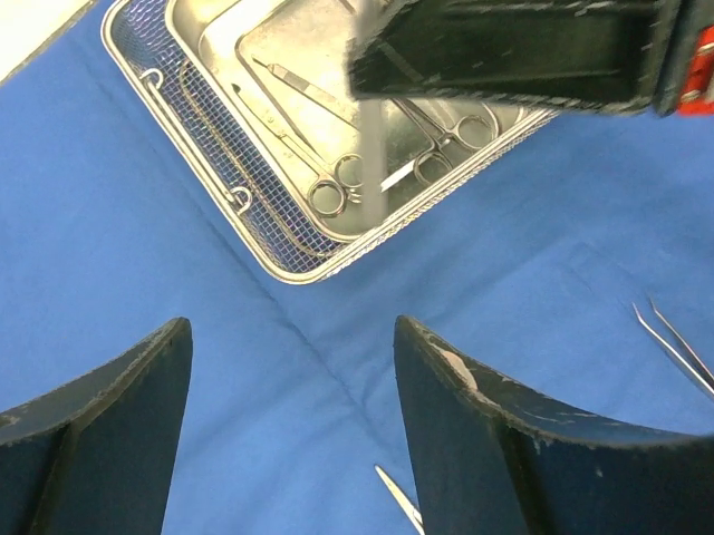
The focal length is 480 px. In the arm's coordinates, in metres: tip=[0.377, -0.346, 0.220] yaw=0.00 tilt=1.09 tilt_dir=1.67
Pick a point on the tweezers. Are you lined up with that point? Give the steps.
Tweezers: pixel (702, 376)
Where the gripper would land, going straight down: (348, 349)
Offset right in the image ≈ 0.222 m
Offset up in the image ≈ -0.020 m
Image right, in the arm's axes = (cos(yaw), sin(yaw)) = (cos(0.00), sin(0.00)) = (1.000, 0.000)
Image up, in the arm's axes = (-sin(yaw), cos(yaw)) = (0.000, 1.000)
Move = offset right * image right + offset up * image up = 0.222 * (1.000, 0.000) + (-0.020) * (0.000, 1.000) = (0.222, -0.020) m
New position = tip + move = (0.377, -0.346) + (0.222, -0.020) = (0.599, -0.366) m
Distance to move = sqrt(0.222^2 + (-0.020)^2) = 0.223 m
Lined up (within 0.02 m)? 0.223 >= 0.02, so no
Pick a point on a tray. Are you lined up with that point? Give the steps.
Tray: pixel (193, 49)
Where the gripper would land, going straight down: (348, 349)
Offset right in the image ≈ -0.105 m
Offset up in the image ≈ 0.222 m
Image right, in the arm's axes = (cos(yaw), sin(yaw)) = (cos(0.00), sin(0.00)) = (1.000, 0.000)
Image up, in the arm's axes = (-sin(yaw), cos(yaw)) = (0.000, 1.000)
Move = offset right * image right + offset up * image up = -0.105 * (1.000, 0.000) + 0.222 * (0.000, 1.000) = (-0.105, 0.222) m
New position = tip + move = (0.377, -0.346) + (-0.105, 0.222) = (0.272, -0.124) m
Distance to move = sqrt((-0.105)^2 + 0.222^2) = 0.246 m
Lined up (within 0.02 m)? 0.246 >= 0.02, so no
